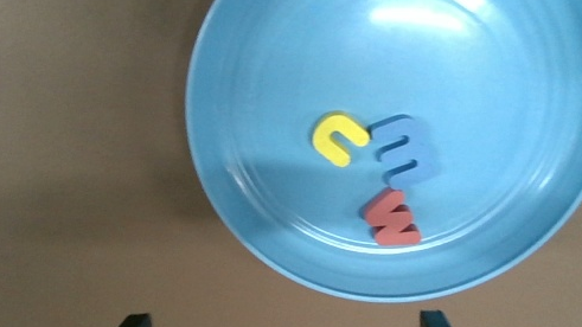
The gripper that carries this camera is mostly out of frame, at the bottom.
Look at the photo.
Operator: Is the sky blue plate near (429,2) positioned to the left or right of the gripper in this frame? Format: JSON
Robot: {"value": "right"}
Operator: As viewed from the wrist camera, by how much is the sky blue plate above or below the gripper's line, in centimeters? Format: JSON Count up as positive.
Robot: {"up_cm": 12.2}
Operator: How far ahead of the fingertips is the sky blue plate, measured along the gripper's pointing direction, in centimeters? Format: JSON
Robot: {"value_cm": 5.9}
